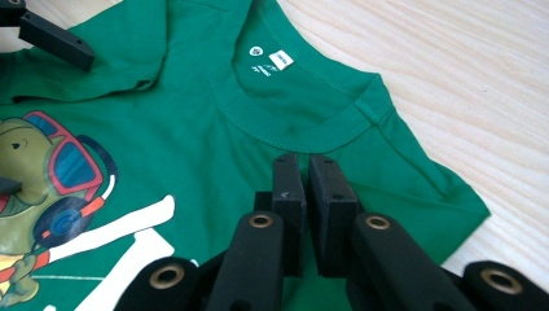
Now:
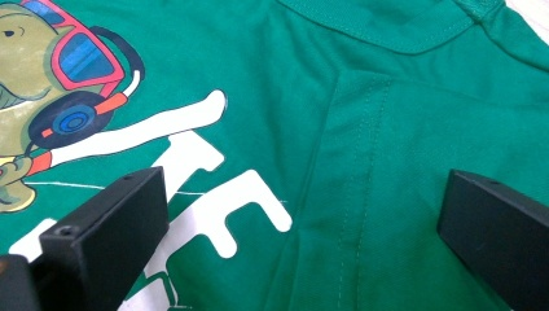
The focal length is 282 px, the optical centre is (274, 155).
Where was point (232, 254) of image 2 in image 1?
out of view
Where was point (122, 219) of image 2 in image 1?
on the gripper
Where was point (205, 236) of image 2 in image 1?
out of view
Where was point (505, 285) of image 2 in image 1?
on the gripper
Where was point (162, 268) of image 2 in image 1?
out of view
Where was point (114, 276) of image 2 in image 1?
on the gripper
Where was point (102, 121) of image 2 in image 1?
moved
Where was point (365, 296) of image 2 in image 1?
out of view
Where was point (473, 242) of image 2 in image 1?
on the gripper
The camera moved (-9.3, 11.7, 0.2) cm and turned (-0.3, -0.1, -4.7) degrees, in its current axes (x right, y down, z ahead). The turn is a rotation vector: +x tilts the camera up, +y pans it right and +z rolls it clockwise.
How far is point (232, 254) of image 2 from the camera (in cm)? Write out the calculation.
Same point in image 1: out of view, so can't triangulate
Depth ≈ 9.1 cm
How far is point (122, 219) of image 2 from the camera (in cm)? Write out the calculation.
Same point in image 1: it moves with the camera, so can't triangulate
Depth ≈ 6.3 cm
